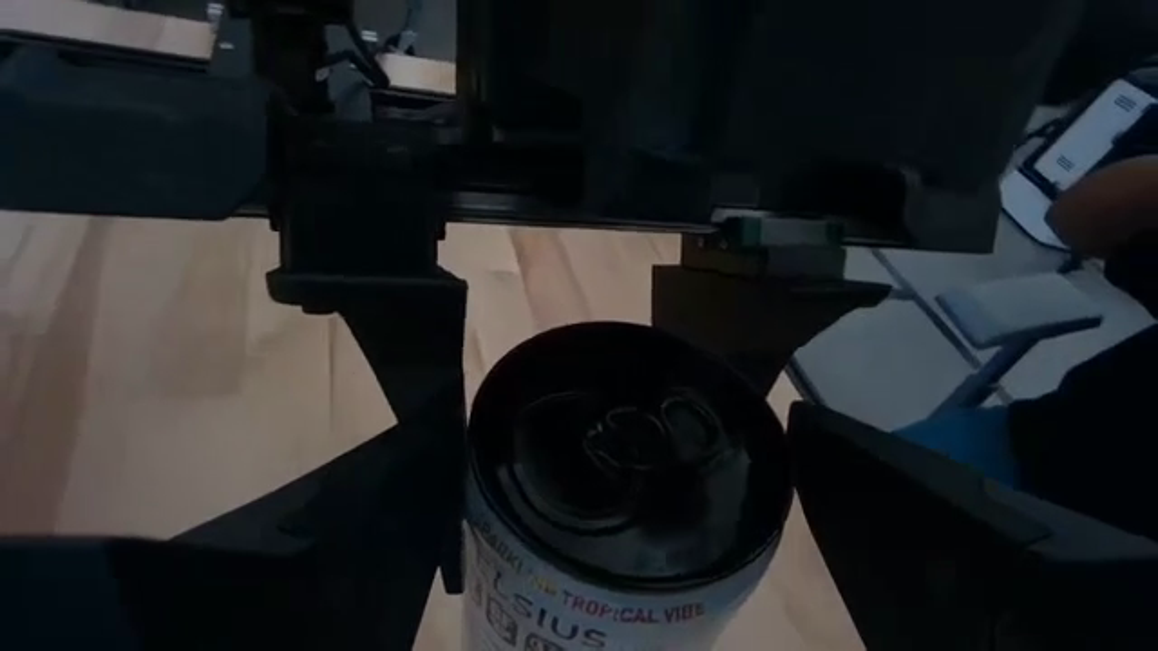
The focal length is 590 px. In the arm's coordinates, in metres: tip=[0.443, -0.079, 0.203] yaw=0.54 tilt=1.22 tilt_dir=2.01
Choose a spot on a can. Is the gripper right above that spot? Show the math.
Can: pixel (628, 481)
Going straight down, the gripper lands at: (637, 433)
Gap right in the picture ~ -0.006 m
Gap up in the picture ~ -0.018 m
Picture right, in the arm's axes = (cos(yaw), sin(yaw)) = (cos(0.54), sin(0.54)) = (0.858, 0.514)
Picture up, in the arm's axes = (-sin(yaw), cos(yaw)) = (-0.514, 0.858)
Move = gap right * picture right + gap up * picture up = -0.006 * (0.858, 0.514) + (-0.018) * (-0.514, 0.858) = (0.004, -0.019) m
New position = tip + move = (0.443, -0.079) + (0.004, -0.019) = (0.447, -0.098) m
Distance to move = sqrt(0.004**2 + (-0.019)**2) = 0.019 m
Lined up (within 0.02 m)? 0.019 < 0.02, so yes
